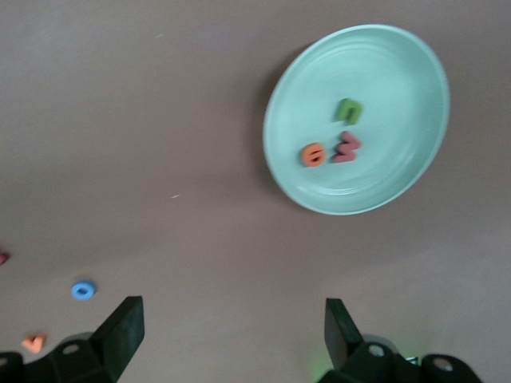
**How far forward must the end effector still travel before its fingertips come level with the green plate at (399, 88)?**
Estimated 17.9 cm.

**Find the gripper-frame vertical offset from the pointing axis to the green plate at (399, 88).**
Around 15.0 cm up, I think.

**Need to know: does aligning with the green plate at (399, 88) require a leftward move of the jaws? Answer yes or no.**
No.

